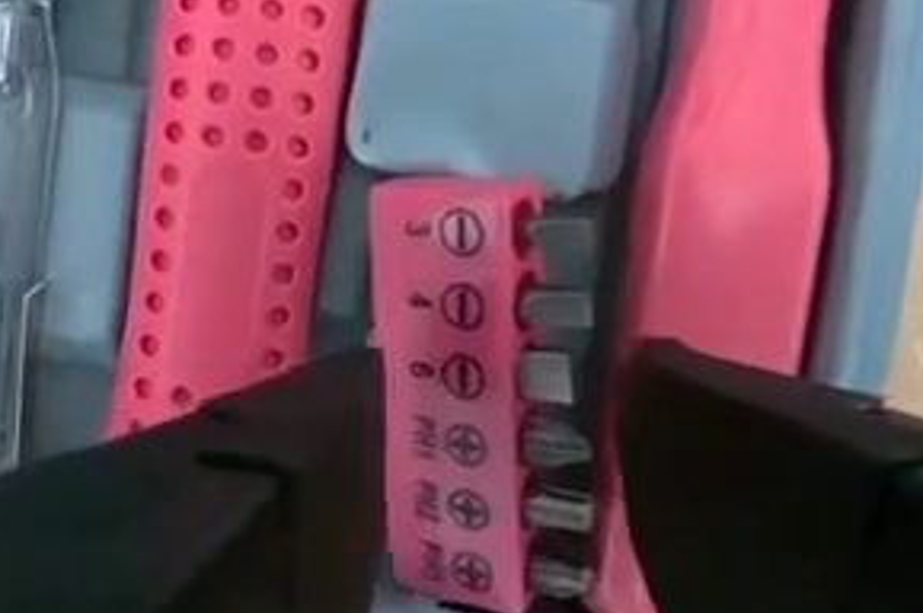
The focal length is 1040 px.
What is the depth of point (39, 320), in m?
0.116
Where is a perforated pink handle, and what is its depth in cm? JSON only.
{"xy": [241, 14], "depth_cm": 10.9}
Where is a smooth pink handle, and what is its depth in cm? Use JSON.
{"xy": [739, 113], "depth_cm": 10.6}
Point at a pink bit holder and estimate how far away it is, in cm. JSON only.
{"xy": [483, 384], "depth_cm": 10.5}
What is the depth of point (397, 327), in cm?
10.7
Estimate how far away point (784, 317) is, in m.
0.106
